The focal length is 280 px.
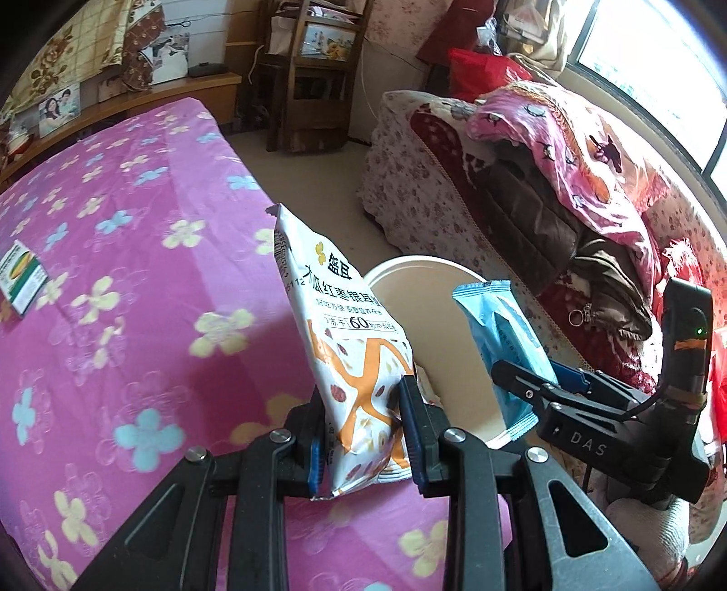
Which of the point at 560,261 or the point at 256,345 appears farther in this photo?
the point at 560,261

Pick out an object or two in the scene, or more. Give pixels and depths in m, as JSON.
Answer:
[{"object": "white-and-orange printed snack pouch", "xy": [346, 355], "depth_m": 0.097}, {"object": "pink flowered tablecloth", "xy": [136, 296], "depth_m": 0.151}]

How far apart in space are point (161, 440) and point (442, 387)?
49.1 centimetres

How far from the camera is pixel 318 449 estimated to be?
0.251 ft

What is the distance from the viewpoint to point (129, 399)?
114mm

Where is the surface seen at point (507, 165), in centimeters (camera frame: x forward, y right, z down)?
(44.9, 29.2, -29.4)

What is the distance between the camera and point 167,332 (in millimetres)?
145

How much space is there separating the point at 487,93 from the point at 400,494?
97.2 centimetres

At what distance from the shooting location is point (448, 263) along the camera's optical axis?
37.9 cm

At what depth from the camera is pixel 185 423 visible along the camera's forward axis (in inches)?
4.73

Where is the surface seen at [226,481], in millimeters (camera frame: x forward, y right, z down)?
(62, -39, 48)

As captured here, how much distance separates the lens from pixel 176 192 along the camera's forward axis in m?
0.221

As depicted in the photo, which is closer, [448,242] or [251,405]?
[251,405]

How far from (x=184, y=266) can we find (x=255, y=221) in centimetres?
7.5

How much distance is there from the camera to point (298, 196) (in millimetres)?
997

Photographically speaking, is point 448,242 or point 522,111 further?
point 448,242

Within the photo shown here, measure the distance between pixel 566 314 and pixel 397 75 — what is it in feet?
4.661

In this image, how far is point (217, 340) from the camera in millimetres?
153
